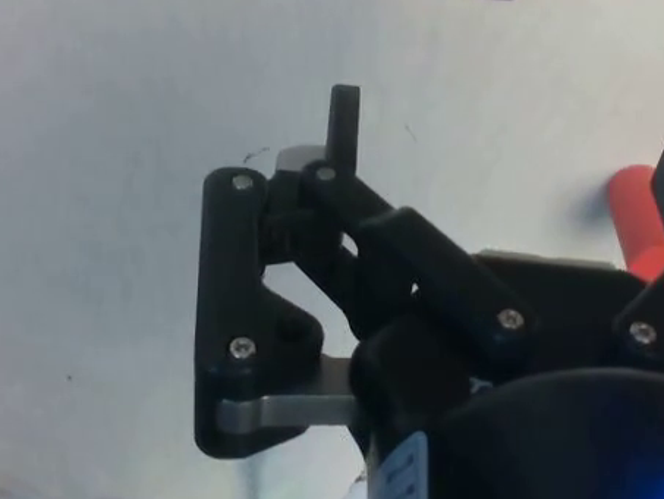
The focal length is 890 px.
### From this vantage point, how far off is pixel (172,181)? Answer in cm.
44.9 centimeters

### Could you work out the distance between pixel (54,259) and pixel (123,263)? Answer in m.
0.036 meters

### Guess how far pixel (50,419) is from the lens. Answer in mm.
583 millimeters

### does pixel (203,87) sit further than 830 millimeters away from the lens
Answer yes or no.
No

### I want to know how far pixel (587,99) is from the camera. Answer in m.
0.400 meters

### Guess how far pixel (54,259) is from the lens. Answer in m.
0.490 meters

